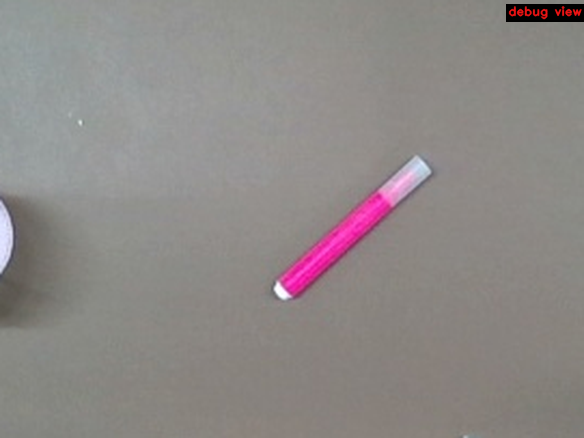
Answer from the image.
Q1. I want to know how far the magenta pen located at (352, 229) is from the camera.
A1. Close to 56.9 cm.

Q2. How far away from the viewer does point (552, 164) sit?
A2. 55.8 cm from the camera.

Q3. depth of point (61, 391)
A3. Maybe 60.2 cm.

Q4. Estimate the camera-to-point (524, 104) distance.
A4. Close to 55.9 cm.

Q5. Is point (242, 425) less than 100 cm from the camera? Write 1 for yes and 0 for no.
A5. 1

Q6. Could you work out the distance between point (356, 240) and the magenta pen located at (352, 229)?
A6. Somewhere around 1.0 cm.

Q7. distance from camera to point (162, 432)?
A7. The depth is 59.4 cm.

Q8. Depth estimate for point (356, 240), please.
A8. It's about 57.4 cm away.

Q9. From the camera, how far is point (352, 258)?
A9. About 57.6 cm.

